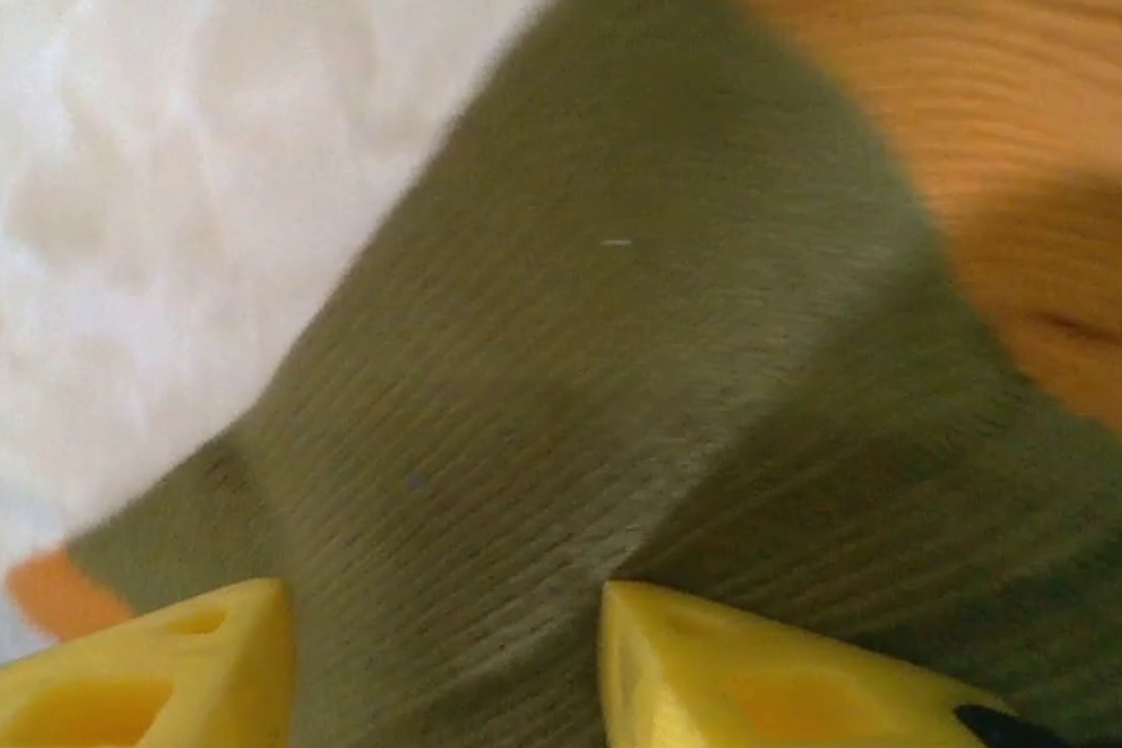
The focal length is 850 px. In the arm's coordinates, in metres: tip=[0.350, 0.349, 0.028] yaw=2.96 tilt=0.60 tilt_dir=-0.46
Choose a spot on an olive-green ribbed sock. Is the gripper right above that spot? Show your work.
Olive-green ribbed sock: pixel (617, 400)
Spot straight below the gripper: (493, 578)
Offset right in the picture ≈ 0.014 m
Offset up in the picture ≈ 0.025 m
Picture right, in the arm's axes = (cos(yaw), sin(yaw)) = (cos(2.96), sin(2.96)) = (-0.984, 0.181)
Picture up, in the arm's axes = (-sin(yaw), cos(yaw)) = (-0.181, -0.984)
Move = offset right × picture right + offset up × picture up = 0.014 × (-0.984, 0.181) + 0.025 × (-0.181, -0.984) = (-0.018, -0.022) m
Target = tip + move = (0.350, 0.349) + (-0.018, -0.022) = (0.332, 0.327) m
Distance to move = √((-0.018)² + (-0.022)²) = 0.028 m
Lined up (within 0.02 m)? 0.028 ≥ 0.02, so no
